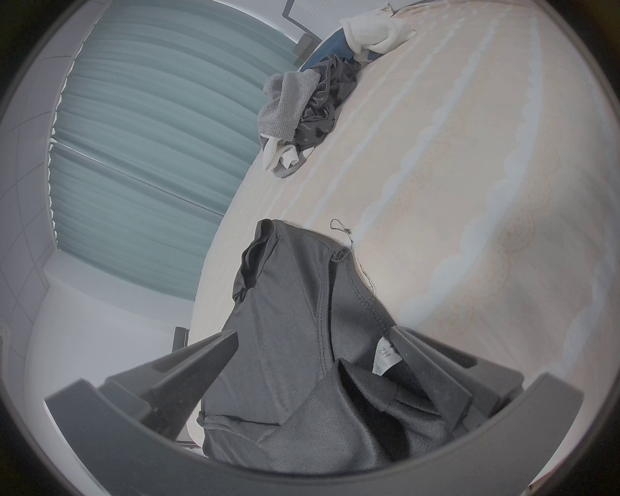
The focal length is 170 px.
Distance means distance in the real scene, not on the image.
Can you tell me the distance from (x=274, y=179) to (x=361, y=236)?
33.1 centimetres

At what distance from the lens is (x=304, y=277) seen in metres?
0.163

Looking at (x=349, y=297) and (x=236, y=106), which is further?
(x=236, y=106)

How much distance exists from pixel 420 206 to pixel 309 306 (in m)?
0.124

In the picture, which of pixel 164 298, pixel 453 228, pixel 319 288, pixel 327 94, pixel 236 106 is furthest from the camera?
pixel 164 298

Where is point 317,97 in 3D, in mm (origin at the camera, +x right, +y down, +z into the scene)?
(14, -263, 230)

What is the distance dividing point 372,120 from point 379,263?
18.6cm

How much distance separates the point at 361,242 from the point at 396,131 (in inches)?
4.84

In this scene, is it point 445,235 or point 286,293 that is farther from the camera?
point 286,293

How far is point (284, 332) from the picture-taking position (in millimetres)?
165

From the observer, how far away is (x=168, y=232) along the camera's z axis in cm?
147.5

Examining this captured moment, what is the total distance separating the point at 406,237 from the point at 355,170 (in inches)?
4.02

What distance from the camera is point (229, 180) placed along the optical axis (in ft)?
4.658

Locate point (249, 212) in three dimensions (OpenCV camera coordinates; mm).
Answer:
(-184, -110, 492)

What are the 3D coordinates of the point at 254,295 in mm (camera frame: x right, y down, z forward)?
(-85, 73, 248)

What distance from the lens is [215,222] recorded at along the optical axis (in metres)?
1.615

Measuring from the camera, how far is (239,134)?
1.198 m

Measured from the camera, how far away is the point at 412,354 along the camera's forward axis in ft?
0.206

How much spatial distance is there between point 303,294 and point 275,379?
98 mm

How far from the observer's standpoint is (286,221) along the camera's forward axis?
0.845ft

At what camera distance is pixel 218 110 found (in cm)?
101.7

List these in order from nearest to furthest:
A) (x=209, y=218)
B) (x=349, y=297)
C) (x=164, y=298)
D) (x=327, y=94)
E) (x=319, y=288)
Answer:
(x=349, y=297) < (x=319, y=288) < (x=327, y=94) < (x=209, y=218) < (x=164, y=298)

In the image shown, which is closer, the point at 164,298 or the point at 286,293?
the point at 286,293
